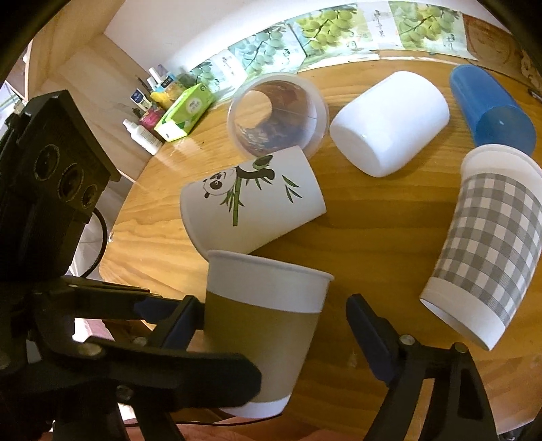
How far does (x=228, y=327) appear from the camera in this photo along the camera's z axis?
0.272 feet

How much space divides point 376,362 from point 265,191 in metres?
0.103

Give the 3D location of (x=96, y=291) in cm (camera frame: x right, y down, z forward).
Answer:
(-10.2, 3.8, 8.6)

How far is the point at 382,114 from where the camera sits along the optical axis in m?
0.111

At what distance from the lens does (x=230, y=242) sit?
0.121 meters

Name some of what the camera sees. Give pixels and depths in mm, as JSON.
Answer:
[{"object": "tissue box", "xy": [186, 111], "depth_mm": 380}]

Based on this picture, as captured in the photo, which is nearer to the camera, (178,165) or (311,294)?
(311,294)

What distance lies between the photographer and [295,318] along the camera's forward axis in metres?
0.084

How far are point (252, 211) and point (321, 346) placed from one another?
93mm

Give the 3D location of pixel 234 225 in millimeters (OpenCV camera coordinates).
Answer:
(-21, 3, 119)

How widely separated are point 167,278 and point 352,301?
204 millimetres

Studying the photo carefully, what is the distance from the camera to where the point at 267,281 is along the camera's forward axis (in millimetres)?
82

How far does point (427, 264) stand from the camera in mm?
102

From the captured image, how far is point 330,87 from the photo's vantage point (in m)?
0.244

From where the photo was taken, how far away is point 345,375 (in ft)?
0.316

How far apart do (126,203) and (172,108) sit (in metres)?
0.256

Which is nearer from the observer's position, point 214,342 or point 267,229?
point 214,342

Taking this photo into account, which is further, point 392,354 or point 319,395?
point 319,395
